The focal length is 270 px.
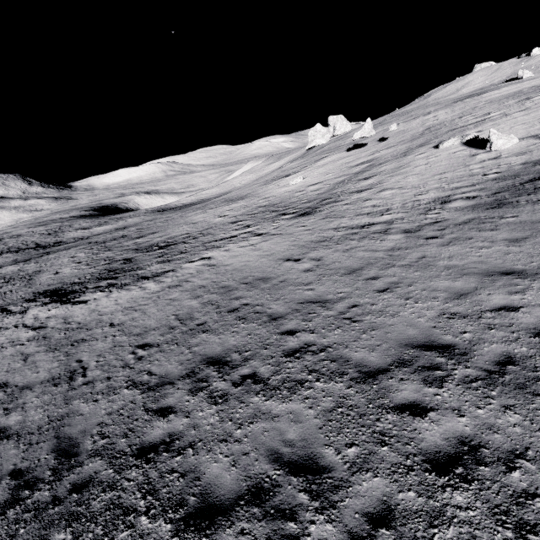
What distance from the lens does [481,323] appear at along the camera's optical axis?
6797 millimetres

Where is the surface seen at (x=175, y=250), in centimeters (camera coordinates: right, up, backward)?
(-854, 178, -2428)

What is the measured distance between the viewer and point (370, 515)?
3975 millimetres

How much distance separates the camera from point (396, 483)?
4.25 m

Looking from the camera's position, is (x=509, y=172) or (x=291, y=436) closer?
(x=291, y=436)

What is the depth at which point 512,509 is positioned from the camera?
3629 millimetres

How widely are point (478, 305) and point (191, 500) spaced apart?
323 inches

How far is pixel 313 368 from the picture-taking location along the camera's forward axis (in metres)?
6.98

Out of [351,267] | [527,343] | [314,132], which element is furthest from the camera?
[314,132]

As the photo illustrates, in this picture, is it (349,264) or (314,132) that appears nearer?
(349,264)

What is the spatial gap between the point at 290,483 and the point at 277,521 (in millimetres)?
571

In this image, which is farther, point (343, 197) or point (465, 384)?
point (343, 197)

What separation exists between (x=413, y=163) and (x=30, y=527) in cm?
2961

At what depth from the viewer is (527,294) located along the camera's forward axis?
7.20 metres

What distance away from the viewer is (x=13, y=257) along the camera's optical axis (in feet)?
154

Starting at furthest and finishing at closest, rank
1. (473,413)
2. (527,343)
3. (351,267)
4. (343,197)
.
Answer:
(343,197) > (351,267) > (527,343) > (473,413)

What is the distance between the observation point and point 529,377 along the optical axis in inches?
205

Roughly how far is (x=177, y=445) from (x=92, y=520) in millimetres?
1715

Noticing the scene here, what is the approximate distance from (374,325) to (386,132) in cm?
4631

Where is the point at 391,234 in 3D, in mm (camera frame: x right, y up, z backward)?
(6187, 1789, -13797)

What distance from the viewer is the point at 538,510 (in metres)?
3.55

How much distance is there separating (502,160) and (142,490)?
24.1m

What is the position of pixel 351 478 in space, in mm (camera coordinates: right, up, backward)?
(1346, -3453, -4465)
